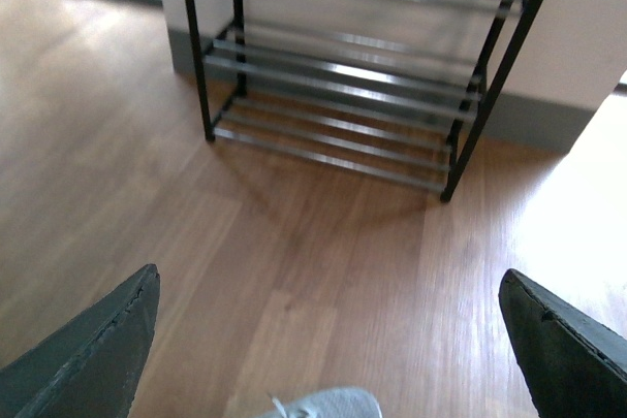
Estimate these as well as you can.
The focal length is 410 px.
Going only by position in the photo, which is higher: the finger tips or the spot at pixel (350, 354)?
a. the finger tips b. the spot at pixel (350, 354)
a
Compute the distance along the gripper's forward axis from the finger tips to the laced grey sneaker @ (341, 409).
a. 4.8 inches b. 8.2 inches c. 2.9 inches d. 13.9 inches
b
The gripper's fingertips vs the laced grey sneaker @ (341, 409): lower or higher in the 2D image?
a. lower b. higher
b
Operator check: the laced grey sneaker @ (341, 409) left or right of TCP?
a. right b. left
a
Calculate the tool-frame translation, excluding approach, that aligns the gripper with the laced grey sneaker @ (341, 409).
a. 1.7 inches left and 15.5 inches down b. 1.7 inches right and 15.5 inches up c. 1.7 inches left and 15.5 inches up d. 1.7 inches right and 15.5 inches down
d
